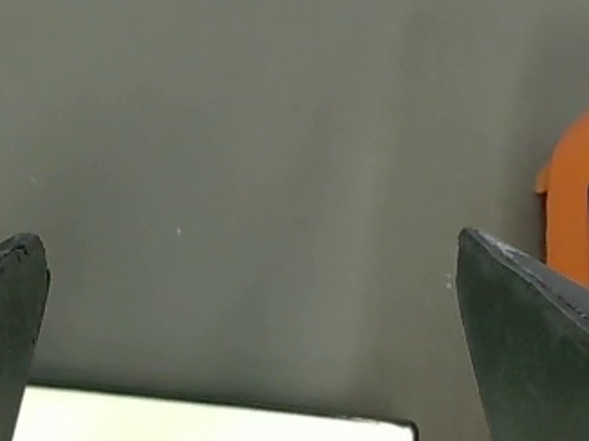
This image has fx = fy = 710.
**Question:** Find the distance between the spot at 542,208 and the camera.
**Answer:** 0.410 meters.

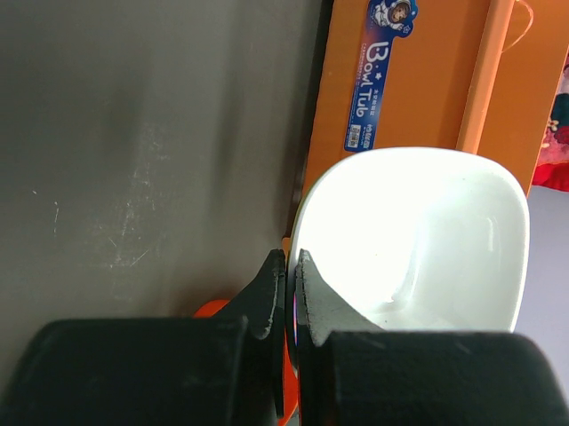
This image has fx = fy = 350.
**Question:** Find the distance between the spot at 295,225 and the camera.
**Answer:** 0.117 meters.

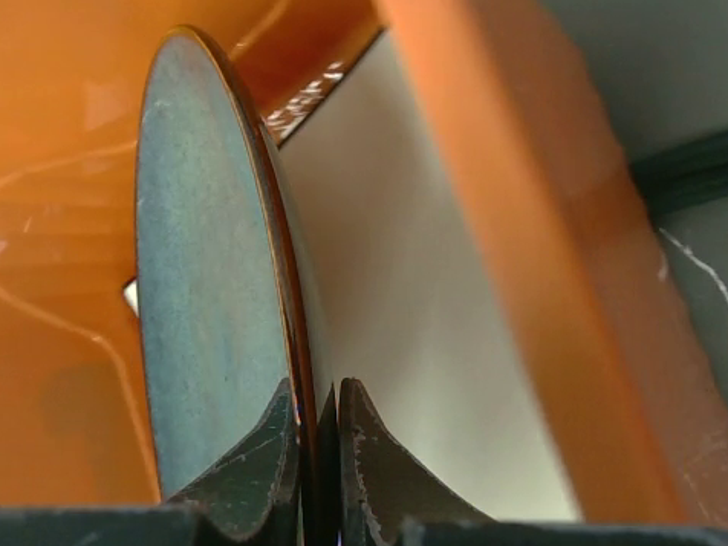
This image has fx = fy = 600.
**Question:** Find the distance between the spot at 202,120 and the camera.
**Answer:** 0.182 meters.

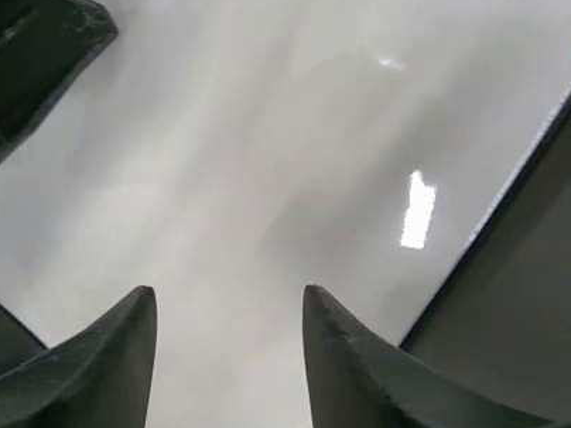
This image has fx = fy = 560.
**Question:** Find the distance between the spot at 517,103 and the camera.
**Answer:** 0.164 meters.

